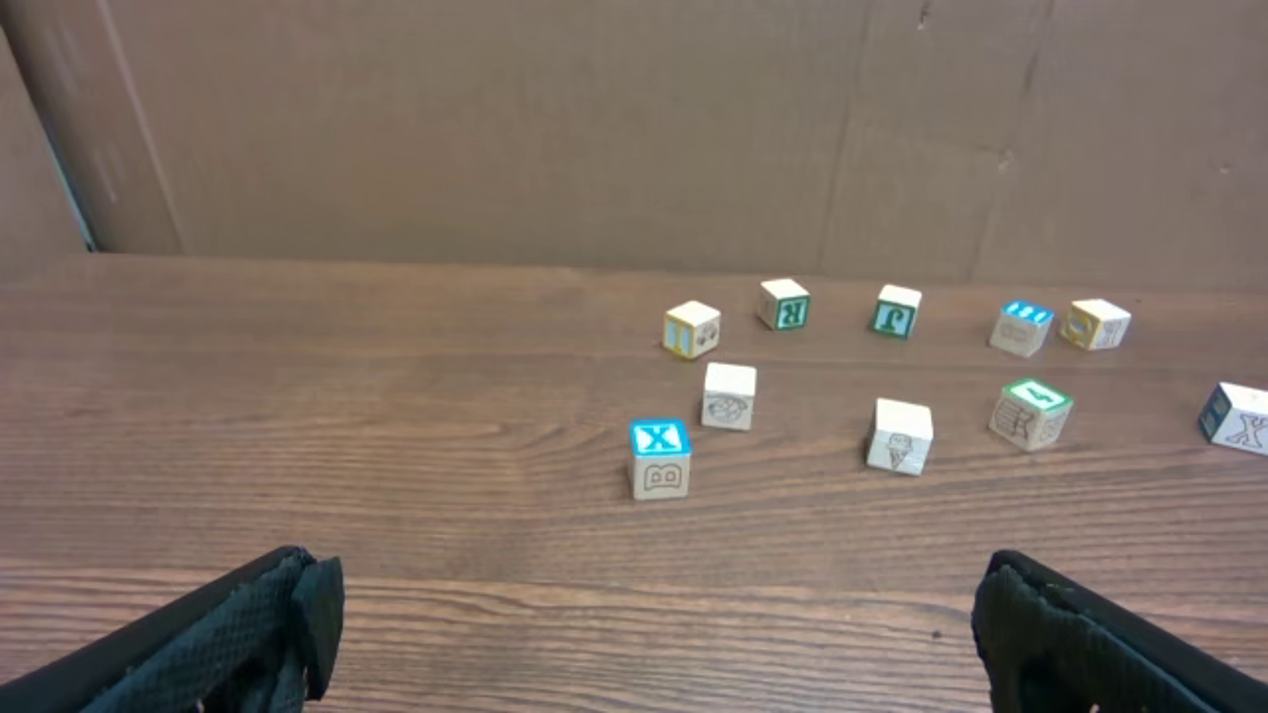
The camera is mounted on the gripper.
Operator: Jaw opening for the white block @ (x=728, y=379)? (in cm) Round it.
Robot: 3 cm
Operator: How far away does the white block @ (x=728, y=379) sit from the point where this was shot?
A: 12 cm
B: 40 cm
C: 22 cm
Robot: B
